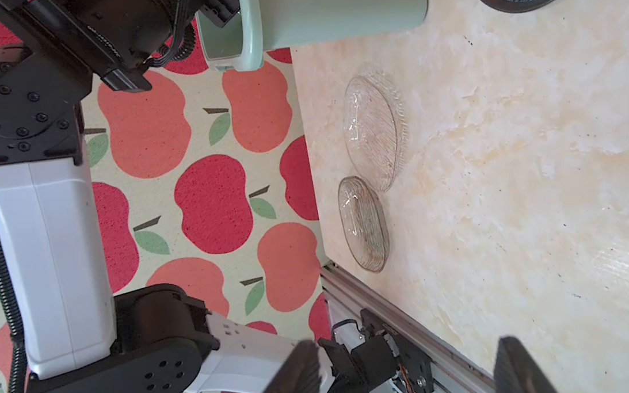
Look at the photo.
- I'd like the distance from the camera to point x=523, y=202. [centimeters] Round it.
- Approx. 32 centimeters.
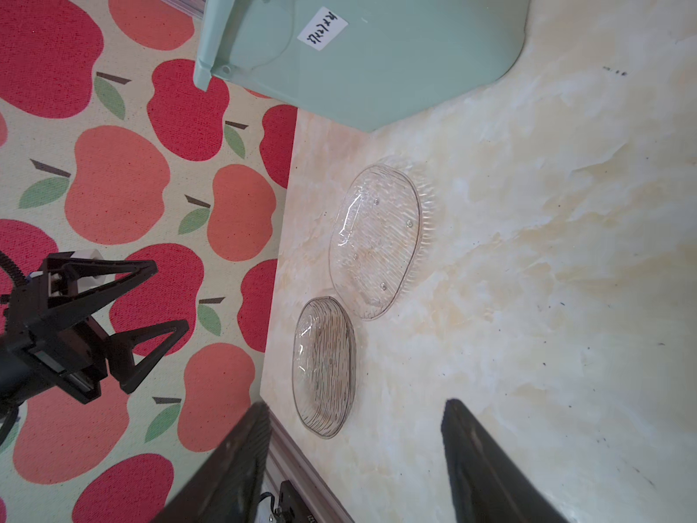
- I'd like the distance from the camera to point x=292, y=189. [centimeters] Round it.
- Approx. 56 centimeters.
